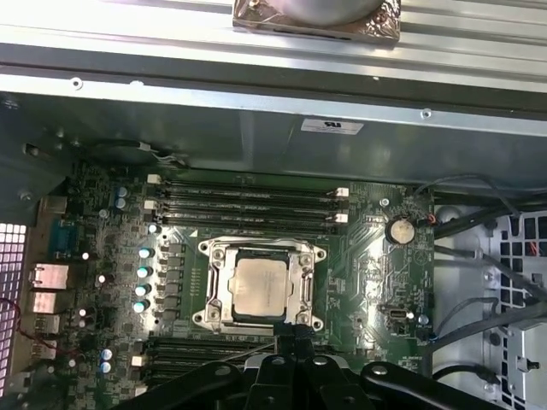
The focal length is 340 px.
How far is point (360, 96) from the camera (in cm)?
13.7
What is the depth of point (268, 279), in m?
0.27
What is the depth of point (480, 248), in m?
0.30
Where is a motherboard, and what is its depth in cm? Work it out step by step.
Pixel: (173, 268)
Endpoints: (34, 284), (433, 299)
Apparent span = √((433 - 34)² + (299 - 284)²) = 399 px
Actual span ≈ 30.4 cm
Distance = focal length · actual span / apparent span = 340 · 30.4 / 399 = 25.9 cm
